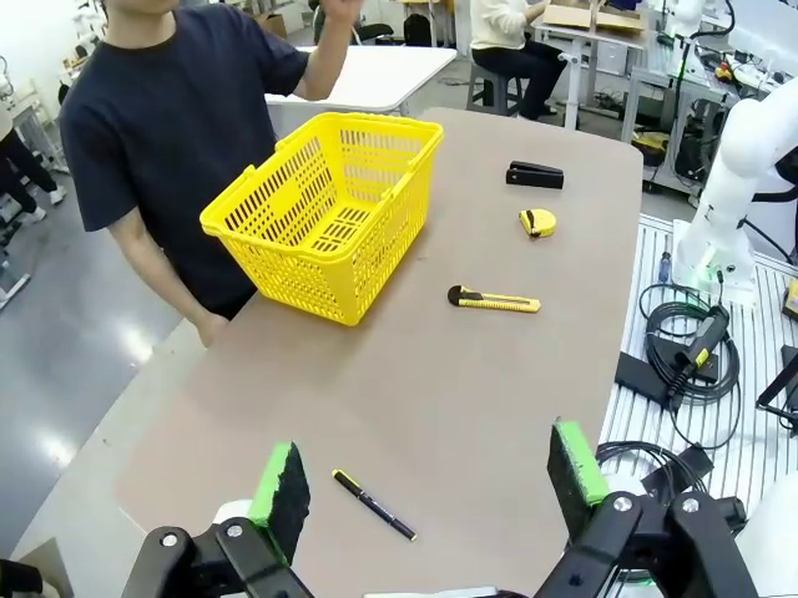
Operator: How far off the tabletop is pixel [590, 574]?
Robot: It's 453 millimeters up.
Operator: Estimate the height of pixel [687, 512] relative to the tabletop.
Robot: Its height is 445 millimeters.
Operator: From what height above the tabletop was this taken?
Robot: The camera is at 544 millimeters.
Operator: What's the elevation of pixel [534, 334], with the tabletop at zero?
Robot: Its height is 0 millimeters.
